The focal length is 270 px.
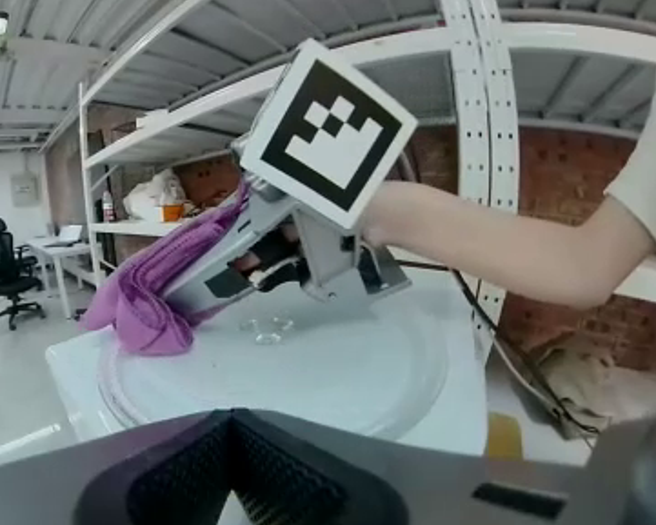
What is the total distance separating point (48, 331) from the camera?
1.637 m

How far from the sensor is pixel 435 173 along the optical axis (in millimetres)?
1154

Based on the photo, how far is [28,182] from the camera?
3061mm

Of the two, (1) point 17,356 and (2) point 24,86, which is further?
(2) point 24,86

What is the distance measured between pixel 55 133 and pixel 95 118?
158.7 cm

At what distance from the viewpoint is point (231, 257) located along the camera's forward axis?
0.498 ft

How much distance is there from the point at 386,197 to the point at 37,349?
2.790m

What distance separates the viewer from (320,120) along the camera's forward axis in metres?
0.120

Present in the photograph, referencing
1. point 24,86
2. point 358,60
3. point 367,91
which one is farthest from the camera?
point 24,86

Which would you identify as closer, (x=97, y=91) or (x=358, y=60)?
(x=358, y=60)

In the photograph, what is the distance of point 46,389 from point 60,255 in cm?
143.5

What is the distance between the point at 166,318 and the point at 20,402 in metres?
2.071

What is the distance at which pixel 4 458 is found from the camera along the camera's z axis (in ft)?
1.729

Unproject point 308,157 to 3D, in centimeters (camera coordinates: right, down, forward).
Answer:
(-0.7, -4.8, 12.4)

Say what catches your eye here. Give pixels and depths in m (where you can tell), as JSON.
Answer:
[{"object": "cloth", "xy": [140, 311], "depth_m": 0.160}, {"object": "plate", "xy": [328, 373]}]

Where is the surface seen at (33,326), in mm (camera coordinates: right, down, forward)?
(-2865, 639, 1638)

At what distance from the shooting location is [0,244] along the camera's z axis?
155.3cm

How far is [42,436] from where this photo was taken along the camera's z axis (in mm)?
763
